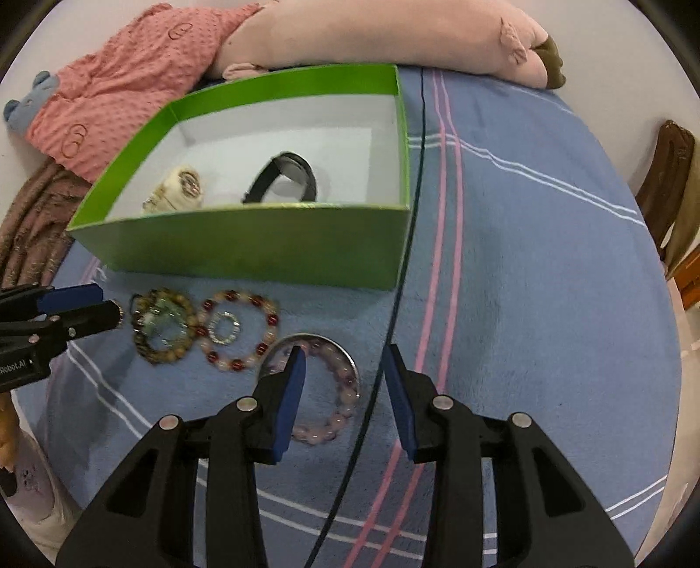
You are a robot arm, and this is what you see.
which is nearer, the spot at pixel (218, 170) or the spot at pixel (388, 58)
Looking at the spot at pixel (218, 170) and the spot at pixel (388, 58), what sits nearer the lens is the spot at pixel (218, 170).
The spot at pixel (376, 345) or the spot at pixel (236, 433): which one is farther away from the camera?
Of the pair the spot at pixel (376, 345) and the spot at pixel (236, 433), the one farther out is the spot at pixel (376, 345).
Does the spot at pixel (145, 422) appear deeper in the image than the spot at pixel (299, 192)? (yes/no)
no
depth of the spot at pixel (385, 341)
The estimated depth of the spot at pixel (385, 341) from the camera is 15.0 cm.
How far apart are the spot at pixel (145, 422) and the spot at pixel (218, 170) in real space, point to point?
The segment joining the spot at pixel (145, 422) and the spot at pixel (218, 170) has a length of 24.3 cm.
